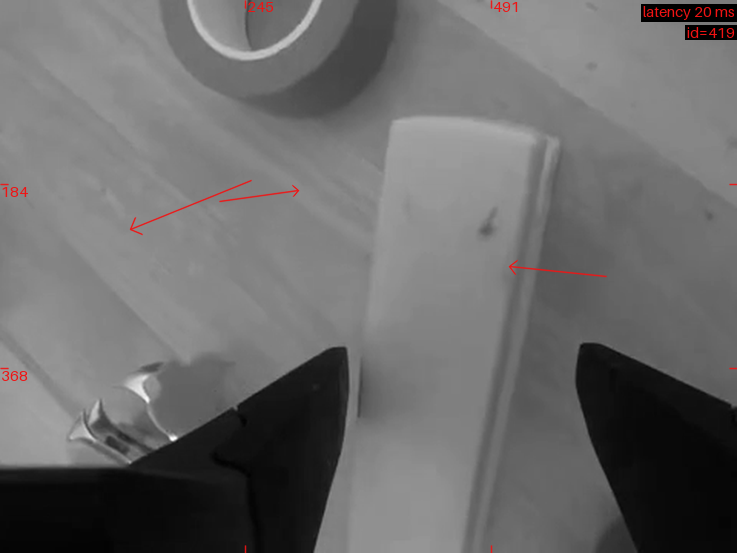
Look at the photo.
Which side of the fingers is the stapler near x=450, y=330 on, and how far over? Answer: 0.3 cm left.
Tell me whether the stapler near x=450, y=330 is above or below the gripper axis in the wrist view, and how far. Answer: 1.3 cm up.
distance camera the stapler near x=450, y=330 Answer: ~9.6 cm.
